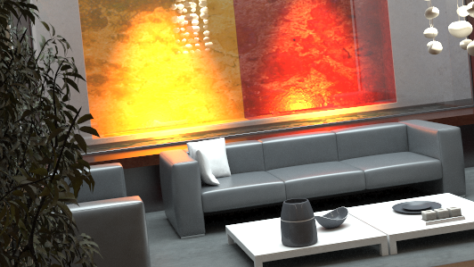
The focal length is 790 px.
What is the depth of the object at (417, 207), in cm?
645.6
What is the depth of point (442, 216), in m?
5.965
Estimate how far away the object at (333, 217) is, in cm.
615.9
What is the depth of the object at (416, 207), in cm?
645.7
